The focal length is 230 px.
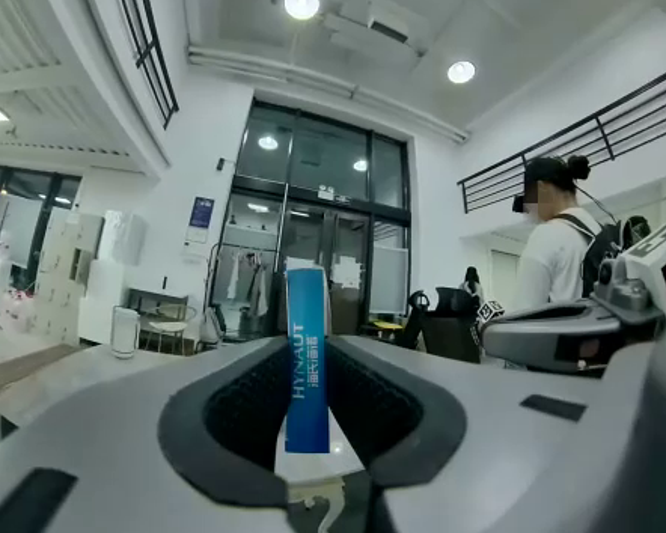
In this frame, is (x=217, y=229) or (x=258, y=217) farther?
(x=258, y=217)

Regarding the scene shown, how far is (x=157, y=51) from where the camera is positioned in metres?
1.49

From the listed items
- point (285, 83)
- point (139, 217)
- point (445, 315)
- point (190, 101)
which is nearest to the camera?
point (445, 315)

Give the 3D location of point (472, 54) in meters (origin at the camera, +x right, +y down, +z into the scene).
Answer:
(2.826, -3.839, 2.885)

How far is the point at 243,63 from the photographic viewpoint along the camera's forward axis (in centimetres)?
274.8

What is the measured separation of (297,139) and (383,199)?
2.04 meters

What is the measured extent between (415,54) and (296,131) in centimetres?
280.9

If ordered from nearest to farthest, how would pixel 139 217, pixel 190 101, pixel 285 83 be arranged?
pixel 139 217
pixel 190 101
pixel 285 83

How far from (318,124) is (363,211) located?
1989mm

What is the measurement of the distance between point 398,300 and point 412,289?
0.32 m

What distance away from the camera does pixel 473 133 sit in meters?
4.35

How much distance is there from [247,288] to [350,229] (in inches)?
77.68

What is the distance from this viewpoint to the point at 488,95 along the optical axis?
12.194 feet

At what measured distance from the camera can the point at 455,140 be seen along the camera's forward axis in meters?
4.63

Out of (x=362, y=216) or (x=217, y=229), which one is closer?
(x=217, y=229)

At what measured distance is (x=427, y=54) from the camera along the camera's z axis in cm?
308.0

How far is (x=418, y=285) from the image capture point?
4097 millimetres

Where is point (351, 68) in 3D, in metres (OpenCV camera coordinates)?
(0.499, -4.019, 3.612)

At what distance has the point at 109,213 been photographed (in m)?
2.00

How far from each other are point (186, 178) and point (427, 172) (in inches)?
177.60

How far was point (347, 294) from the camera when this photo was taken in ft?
12.60

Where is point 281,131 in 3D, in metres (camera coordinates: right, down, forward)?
(-0.926, -2.464, 3.617)
